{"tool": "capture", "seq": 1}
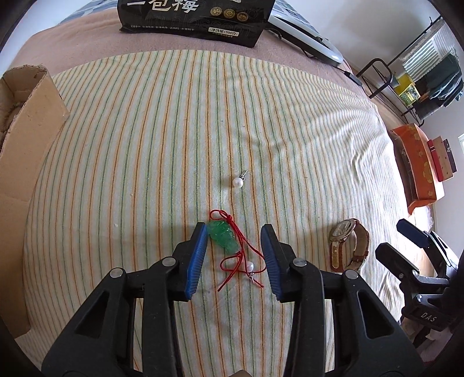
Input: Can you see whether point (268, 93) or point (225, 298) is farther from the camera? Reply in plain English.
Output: Point (268, 93) sits farther back.
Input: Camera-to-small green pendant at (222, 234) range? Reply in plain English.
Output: Approximately 12.7 cm.
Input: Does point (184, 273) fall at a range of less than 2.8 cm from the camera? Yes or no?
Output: no
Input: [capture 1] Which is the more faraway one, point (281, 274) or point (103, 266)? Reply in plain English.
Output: Point (103, 266) is deeper.
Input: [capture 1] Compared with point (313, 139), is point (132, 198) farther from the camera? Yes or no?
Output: no
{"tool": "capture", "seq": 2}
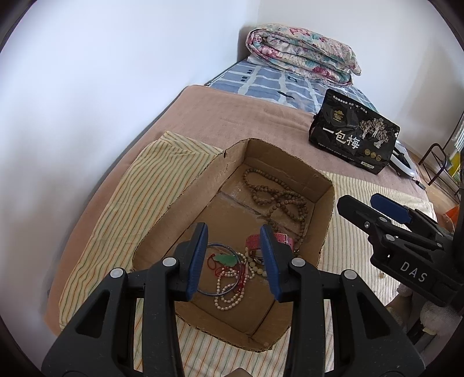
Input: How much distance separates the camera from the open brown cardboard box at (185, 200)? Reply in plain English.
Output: Somewhere near 21.3 cm.
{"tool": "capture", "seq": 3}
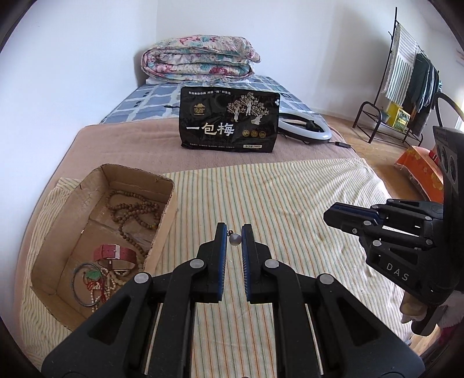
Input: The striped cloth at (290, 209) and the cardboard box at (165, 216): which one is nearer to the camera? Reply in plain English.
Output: The closer one is the cardboard box.
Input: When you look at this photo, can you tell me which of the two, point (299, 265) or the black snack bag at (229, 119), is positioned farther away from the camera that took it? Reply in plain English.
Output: The black snack bag at (229, 119) lies farther out.
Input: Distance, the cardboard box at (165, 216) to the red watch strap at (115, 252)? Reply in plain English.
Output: It's about 8.3 cm.
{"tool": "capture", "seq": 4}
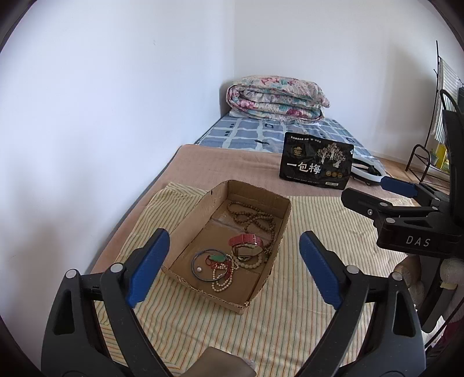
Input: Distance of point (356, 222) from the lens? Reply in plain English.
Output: Looks like 39.0 cm.
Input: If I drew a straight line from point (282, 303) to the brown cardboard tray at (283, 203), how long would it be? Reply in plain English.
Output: Just about 21.7 cm.
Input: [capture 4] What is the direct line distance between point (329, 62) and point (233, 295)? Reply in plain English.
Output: About 185.9 cm, straight-line.
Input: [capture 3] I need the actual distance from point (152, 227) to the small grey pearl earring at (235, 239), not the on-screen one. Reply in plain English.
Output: Close to 17.5 cm.
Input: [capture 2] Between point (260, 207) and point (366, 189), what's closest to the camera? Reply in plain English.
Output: Looks like point (260, 207).
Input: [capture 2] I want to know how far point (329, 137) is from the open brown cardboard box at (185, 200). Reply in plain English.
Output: Straight line: 35.8 cm.
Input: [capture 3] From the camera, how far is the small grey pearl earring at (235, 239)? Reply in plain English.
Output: Roughly 13.7 cm.
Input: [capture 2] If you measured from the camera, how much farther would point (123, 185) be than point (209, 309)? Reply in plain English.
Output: Close to 9.6 cm.
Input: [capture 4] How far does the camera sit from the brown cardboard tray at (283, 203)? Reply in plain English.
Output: The depth is 38.8 cm.
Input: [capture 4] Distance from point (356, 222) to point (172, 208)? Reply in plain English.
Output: 48.6 cm
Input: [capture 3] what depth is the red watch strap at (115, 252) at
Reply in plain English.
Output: I'd say 16.9 cm.
